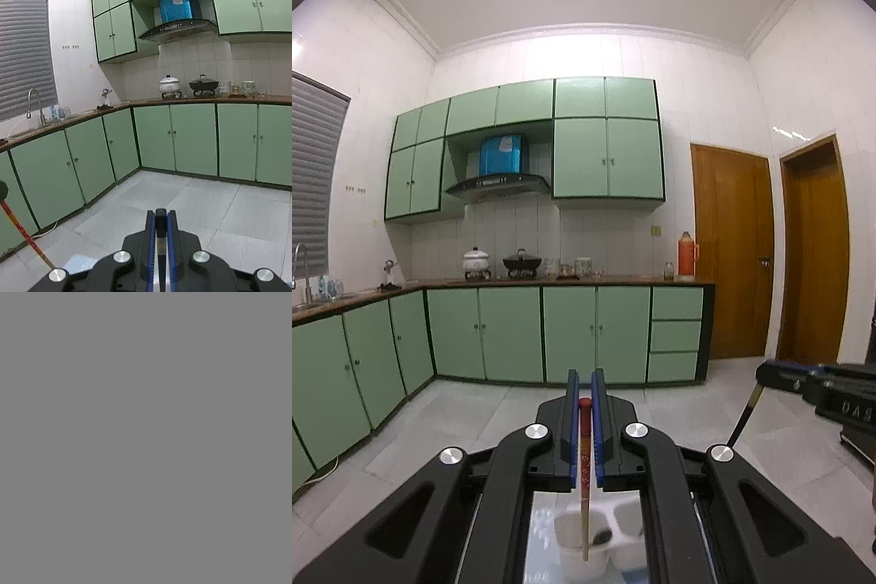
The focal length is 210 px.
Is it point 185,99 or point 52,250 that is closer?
point 52,250

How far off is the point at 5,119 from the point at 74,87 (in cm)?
89.6

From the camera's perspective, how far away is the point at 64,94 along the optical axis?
216.3 centimetres

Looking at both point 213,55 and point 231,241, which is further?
point 213,55

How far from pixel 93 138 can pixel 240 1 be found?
5.911 ft

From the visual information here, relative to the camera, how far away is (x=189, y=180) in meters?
2.023

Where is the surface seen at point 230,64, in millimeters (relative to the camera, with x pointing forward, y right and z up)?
(1969, 878, 898)

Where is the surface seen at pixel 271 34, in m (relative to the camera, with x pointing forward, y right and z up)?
(1.302, 1.002, 0.962)

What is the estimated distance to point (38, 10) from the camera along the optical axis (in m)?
1.706

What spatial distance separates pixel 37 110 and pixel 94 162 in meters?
0.830

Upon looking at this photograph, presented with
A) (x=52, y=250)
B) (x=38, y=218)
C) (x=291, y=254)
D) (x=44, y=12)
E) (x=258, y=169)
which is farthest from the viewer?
(x=44, y=12)

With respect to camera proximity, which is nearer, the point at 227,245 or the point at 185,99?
the point at 227,245

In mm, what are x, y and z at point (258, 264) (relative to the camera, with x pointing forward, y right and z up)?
(885, 625, -652)

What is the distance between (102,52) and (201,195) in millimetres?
2024

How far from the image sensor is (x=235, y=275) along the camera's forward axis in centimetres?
6.0

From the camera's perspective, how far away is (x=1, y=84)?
5.155 feet

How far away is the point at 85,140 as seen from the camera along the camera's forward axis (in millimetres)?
1761

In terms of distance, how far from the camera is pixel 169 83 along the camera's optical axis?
2.122 m

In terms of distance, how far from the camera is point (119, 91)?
2830 millimetres

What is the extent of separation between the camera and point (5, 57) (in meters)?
1.549

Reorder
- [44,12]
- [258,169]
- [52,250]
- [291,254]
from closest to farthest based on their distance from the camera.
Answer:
[291,254] → [52,250] → [258,169] → [44,12]

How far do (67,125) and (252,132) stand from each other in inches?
59.95

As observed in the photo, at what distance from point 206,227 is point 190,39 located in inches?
78.62
